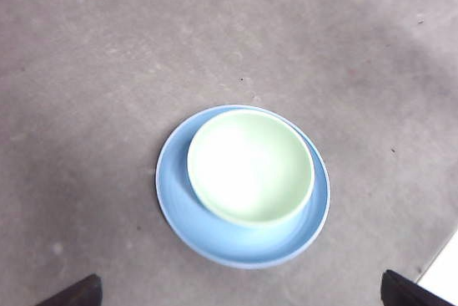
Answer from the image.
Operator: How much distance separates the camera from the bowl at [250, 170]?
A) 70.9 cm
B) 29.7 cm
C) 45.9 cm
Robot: C
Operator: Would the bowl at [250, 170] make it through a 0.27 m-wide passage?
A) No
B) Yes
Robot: B
